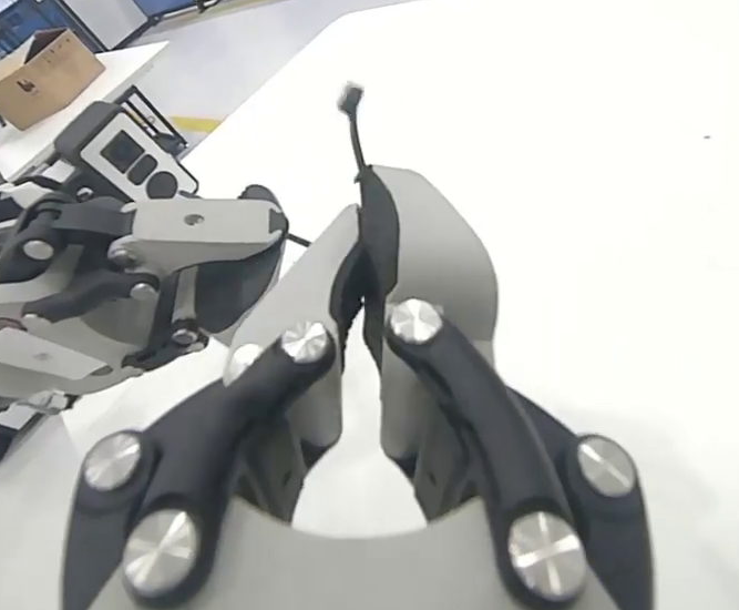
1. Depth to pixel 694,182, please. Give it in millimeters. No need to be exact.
about 251 mm
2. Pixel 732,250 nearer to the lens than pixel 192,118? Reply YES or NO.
YES
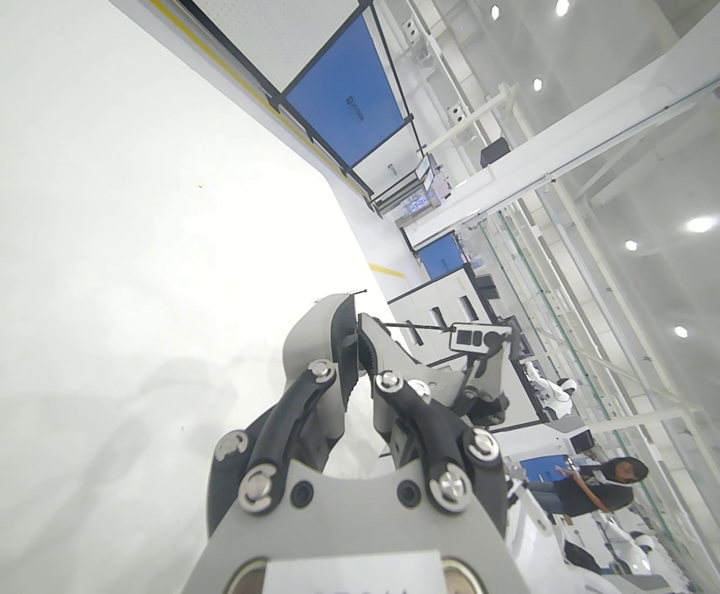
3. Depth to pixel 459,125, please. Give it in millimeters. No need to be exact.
about 3655 mm
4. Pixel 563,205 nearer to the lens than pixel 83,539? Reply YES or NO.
NO
